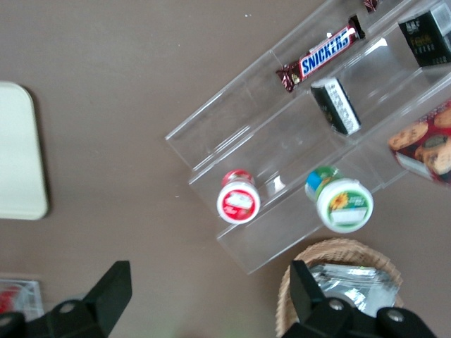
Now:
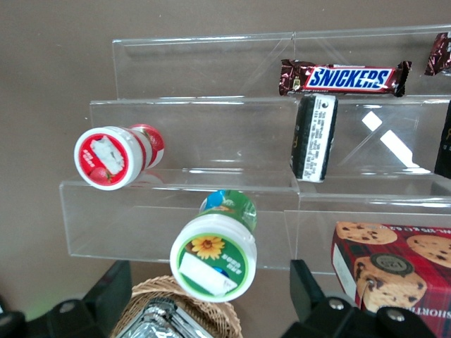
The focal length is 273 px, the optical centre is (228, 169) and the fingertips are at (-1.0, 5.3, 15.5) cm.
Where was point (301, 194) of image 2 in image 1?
[356, 142]
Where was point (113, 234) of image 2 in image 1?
[266, 243]
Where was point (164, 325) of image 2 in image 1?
[326, 280]
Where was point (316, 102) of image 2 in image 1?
[327, 88]
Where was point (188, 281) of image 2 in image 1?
[341, 225]
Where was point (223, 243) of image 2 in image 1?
[345, 195]
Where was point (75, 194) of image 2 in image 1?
[230, 237]
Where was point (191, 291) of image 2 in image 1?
[346, 229]
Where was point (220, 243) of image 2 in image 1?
[344, 196]
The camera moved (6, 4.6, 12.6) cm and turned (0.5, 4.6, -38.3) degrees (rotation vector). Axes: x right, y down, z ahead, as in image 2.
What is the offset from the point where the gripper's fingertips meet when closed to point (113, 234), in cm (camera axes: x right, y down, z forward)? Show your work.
Same point in image 1: (266, 243)
Lens distortion: small
Corrected for the turn = (266, 243) rotated by (-0.5, -4.6, 38.3) degrees = (191, 246)
Shift in x = 191 - 113 = 78 px
Pixels from centre = 191 - 228 = -37 px
Depth = (focal length · move right - pixels from centre · move ahead) / shift = (273 · 6 - (-37) · 12.6) / 78 = (1638 - (-466.2)) / 78 = 2104.2 / 78 = 27.0 cm
Right of the camera ≈ -11.6 cm
Down from the camera ≈ 6.6 cm
Offset = (right, down, depth) - fingertips = (-11.6, 6.6, 27.0) - (-1.0, 5.3, 15.5) = (-10.6, 1.3, 11.5) cm
Would closing now pinch that exact spot? no
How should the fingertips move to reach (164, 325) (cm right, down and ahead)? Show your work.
Same point in image 1: (326, 280)
Lens distortion: small
Corrected for the turn = (326, 280) rotated by (-0.5, -4.6, 38.3) degrees = (215, 311)
Shift in x = 215 - 164 = 51 px
Pixels from centre = 215 - 228 = -13 px
Depth = (focal length · move right - pixels from centre · move ahead) / shift = (273 · 6 - (-13) · 12.6) / 51 = (1638 - (-163.8)) / 51 = 1801.8 / 51 = 35.3 cm
Right of the camera ≈ -8.4 cm
Down from the camera ≈ 20.5 cm
Offset = (right, down, depth) - fingertips = (-8.4, 20.5, 35.3) - (-1.0, 5.3, 15.5) = (-7.4, 15.2, 19.8) cm
Would closing now pinch that exact spot? no
